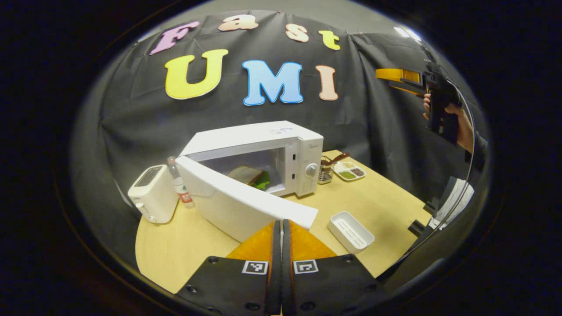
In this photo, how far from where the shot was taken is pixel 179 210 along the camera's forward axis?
0.433 metres

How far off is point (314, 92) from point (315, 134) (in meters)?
0.539

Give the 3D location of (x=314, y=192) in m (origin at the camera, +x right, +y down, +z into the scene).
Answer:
(0.144, 0.151, 0.574)

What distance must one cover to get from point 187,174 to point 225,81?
600 millimetres

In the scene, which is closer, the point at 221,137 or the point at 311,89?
the point at 221,137

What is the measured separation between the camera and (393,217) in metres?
0.374

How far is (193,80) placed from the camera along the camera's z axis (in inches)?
19.33

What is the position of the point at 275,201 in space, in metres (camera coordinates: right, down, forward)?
(-0.007, 0.057, 0.166)

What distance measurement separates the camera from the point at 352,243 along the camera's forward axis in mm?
281

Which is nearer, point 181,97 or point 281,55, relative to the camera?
point 181,97

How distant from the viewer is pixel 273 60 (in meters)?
0.613

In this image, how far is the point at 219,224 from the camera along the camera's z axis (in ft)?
1.036

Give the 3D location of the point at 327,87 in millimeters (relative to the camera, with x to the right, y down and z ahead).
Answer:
(323, -578, 818)

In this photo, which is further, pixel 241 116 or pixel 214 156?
pixel 241 116

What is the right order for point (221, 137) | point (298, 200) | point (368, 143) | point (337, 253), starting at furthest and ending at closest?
point (368, 143) → point (298, 200) → point (221, 137) → point (337, 253)

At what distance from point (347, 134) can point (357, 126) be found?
0.134m

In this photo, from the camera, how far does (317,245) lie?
0.087 meters

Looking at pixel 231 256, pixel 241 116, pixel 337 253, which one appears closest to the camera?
pixel 231 256

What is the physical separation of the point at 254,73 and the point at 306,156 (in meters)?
0.596

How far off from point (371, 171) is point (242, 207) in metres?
0.792

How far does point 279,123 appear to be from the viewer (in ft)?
1.996

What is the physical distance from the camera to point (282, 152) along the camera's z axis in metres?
0.473

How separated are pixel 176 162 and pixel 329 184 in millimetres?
611
